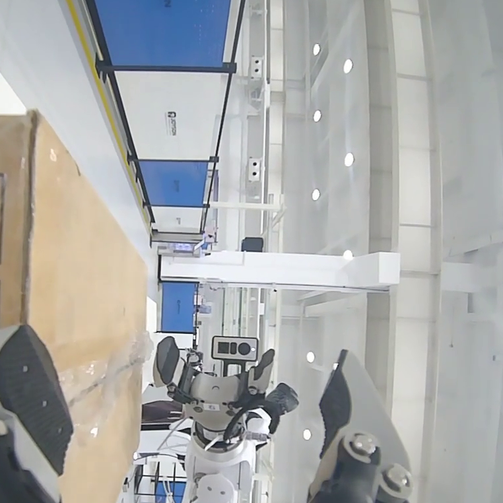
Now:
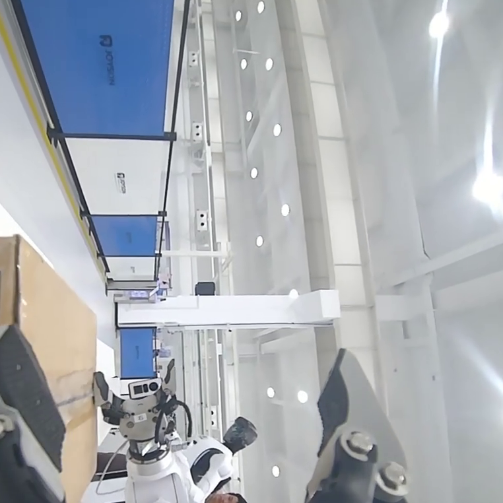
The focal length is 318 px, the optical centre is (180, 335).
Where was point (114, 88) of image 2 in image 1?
[169, 10]
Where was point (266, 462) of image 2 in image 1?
[298, 426]
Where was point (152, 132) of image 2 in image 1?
[209, 63]
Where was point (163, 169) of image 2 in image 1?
[218, 108]
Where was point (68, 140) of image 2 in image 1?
[118, 73]
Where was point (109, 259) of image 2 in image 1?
[155, 208]
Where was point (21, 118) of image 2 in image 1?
[67, 47]
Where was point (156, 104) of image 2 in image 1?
[215, 30]
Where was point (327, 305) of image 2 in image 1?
[385, 269]
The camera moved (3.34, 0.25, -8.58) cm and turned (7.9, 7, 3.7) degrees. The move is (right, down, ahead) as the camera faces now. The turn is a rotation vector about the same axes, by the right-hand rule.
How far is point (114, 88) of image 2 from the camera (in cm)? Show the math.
Match in image 1: (169, 10)
Lens distortion: too large to triangulate
Estimated depth: about 234.4 cm
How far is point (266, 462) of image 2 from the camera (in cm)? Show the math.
Match in image 1: (298, 426)
Lens distortion: small
Without the rotation = (298, 426) rotated by (-7.9, -7, -3.7) degrees = (267, 464)
Shift in y = 464 - 462 = 2 px, too small to triangulate
Estimated depth: about 692.3 cm
